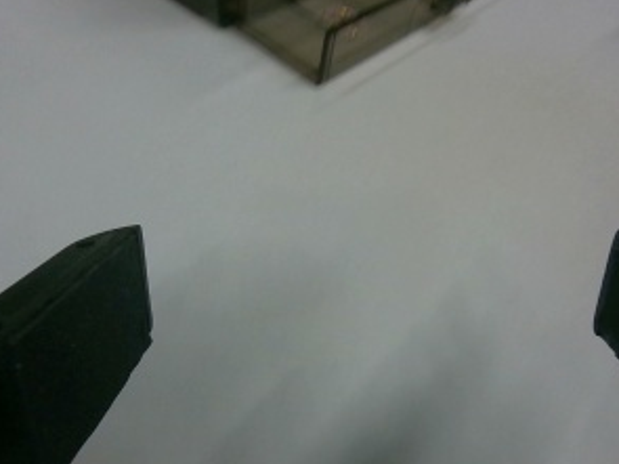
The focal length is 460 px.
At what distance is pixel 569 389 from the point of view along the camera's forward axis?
0.485 feet

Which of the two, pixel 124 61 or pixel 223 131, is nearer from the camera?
pixel 223 131

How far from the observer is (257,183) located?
0.619ft

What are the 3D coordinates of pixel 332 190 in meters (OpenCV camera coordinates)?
(0.010, -0.018, 0.191)

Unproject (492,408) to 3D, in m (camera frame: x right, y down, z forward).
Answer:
(0.058, 0.056, 0.142)

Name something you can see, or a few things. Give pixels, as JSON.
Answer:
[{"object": "box", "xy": [326, 17]}]

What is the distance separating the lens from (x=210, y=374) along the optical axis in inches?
5.56

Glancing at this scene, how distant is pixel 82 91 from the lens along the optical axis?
0.21 m

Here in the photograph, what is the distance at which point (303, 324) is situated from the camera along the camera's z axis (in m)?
0.15

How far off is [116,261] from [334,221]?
112 millimetres

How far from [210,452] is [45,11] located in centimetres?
24.3

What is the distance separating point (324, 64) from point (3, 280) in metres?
0.16

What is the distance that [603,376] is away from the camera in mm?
152

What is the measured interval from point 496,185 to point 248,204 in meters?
0.11

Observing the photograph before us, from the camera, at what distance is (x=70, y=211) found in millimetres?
172

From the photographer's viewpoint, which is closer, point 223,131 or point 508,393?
point 508,393

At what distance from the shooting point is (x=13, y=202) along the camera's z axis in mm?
172

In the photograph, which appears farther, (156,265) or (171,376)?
(156,265)
